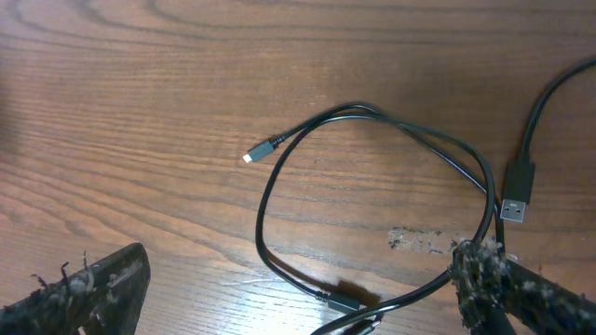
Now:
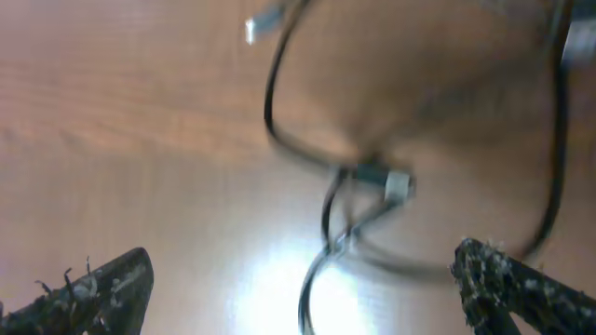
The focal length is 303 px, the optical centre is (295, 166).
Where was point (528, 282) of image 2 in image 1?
on the gripper
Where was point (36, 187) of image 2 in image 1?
[36, 272]
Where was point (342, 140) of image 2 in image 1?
[321, 268]
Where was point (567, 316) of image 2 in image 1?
on the gripper
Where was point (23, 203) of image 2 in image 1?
[20, 286]
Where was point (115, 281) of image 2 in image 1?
on the gripper
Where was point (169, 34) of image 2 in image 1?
[176, 151]
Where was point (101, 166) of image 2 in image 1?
hidden
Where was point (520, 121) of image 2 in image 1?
hidden
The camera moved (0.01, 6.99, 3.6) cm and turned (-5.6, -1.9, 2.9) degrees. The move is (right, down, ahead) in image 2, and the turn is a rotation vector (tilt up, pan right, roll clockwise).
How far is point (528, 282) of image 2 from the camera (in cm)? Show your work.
Same point in image 1: it moves with the camera, so can't triangulate
Estimated depth ≈ 6.8 cm
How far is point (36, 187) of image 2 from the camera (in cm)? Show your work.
Same point in image 1: (36, 272)
Lens distortion: small
Without the rotation = (36, 272) rotated by (5.6, 1.9, -2.9) degrees = (65, 249)
Shift in y = 249 - 187 = 62 px
Pixels from centre = 249 - 166 = 83 px
Depth = (focal length × move down - pixels from centre × move ahead) / shift = (303 × 6.99 - 83 × 3.6) / 62 = (2117.97 - 298.8) / 62 = 1819.17 / 62 = 29.3 cm
